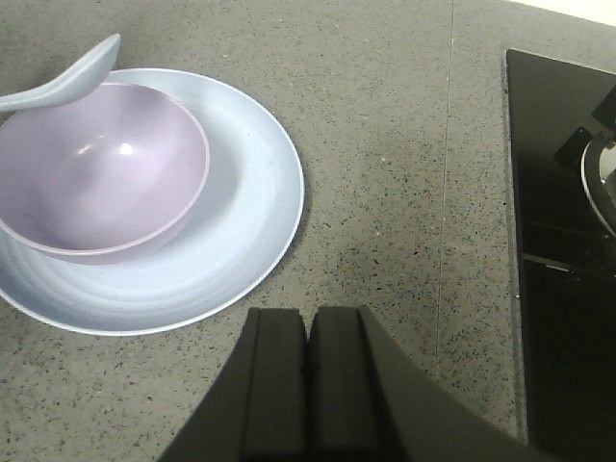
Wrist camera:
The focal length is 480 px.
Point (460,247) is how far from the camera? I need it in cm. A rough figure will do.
37 cm
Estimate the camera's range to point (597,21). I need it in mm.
578 mm
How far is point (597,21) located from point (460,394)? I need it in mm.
506 mm
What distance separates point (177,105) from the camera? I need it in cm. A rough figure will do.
33 cm
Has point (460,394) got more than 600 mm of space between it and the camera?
no
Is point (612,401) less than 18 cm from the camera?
no
